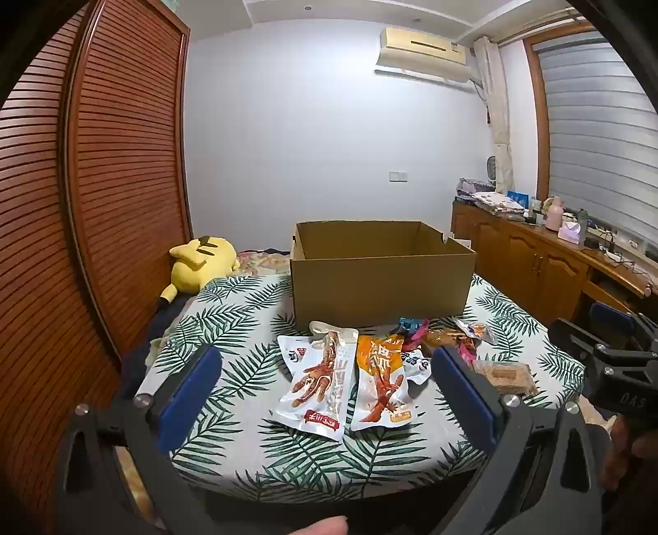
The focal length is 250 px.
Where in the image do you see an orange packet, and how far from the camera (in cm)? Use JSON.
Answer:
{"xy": [381, 383], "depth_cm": 27.3}

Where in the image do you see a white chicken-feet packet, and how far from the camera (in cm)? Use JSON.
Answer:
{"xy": [317, 383], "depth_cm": 27.1}

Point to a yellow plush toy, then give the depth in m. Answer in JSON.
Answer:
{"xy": [202, 263], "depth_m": 0.958}

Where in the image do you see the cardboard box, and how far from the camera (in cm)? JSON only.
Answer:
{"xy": [381, 283], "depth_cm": 37.1}

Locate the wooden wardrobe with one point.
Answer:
(103, 205)

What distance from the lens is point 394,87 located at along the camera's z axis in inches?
68.22

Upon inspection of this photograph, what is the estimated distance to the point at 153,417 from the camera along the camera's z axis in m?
0.06

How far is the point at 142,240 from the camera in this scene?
2.472 feet

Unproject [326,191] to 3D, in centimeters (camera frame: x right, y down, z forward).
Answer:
(-0.5, -69.9, 208.9)

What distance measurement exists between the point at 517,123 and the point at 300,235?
7.461ft

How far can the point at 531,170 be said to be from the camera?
1439 millimetres

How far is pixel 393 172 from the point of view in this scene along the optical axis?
206.2cm

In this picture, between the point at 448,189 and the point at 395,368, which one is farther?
the point at 448,189

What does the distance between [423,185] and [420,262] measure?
6.806 ft

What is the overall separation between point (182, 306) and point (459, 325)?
895mm

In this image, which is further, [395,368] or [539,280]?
[539,280]

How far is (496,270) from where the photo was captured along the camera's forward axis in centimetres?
162.4

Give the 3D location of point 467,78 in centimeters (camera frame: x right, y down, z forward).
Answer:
(132.5, -184.3, 157.1)

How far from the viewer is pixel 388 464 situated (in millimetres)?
186

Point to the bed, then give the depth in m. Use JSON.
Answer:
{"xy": [247, 329], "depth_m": 0.398}

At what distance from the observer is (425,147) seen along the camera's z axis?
6.494 feet

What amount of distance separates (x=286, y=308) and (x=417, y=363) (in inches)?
10.40

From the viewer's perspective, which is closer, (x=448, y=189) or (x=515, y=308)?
(x=515, y=308)
